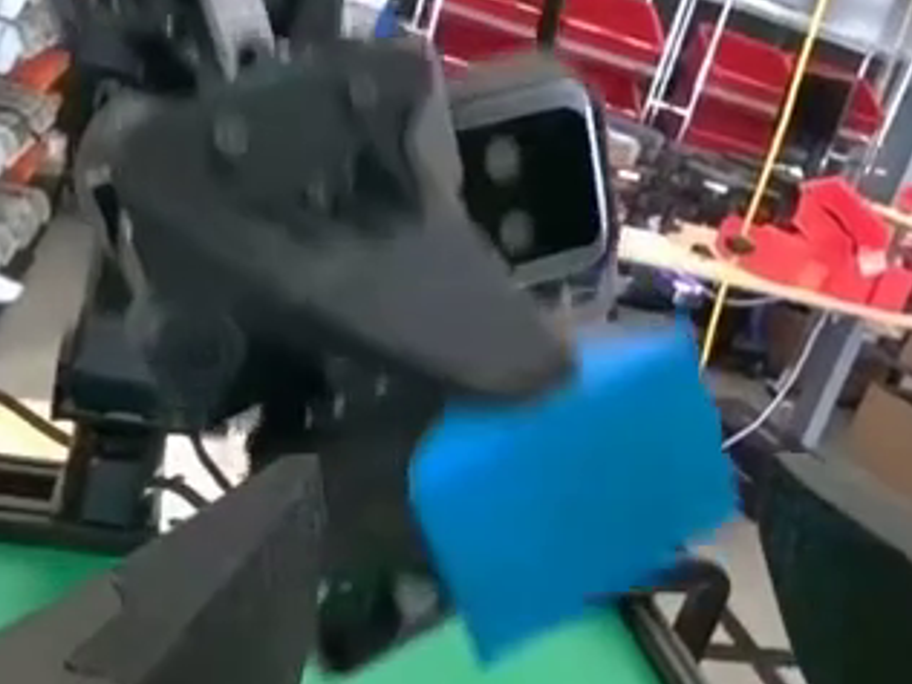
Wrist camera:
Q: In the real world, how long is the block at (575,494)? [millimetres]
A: 39
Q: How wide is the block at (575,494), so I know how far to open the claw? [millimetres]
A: 26
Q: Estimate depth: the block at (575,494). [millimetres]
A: 112
